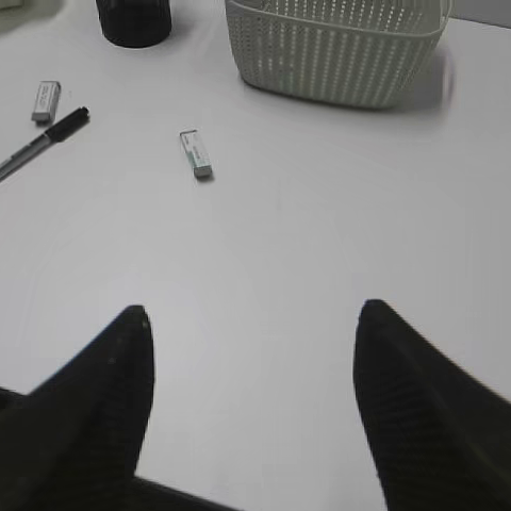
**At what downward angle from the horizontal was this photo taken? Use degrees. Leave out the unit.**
56

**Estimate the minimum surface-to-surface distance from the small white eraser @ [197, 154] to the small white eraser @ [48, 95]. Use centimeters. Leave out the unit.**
12

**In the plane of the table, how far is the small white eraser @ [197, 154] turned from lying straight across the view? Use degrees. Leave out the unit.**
70

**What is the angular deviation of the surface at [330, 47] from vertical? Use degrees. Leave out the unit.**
4

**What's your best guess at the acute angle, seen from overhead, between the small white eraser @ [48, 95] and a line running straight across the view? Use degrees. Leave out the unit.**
87

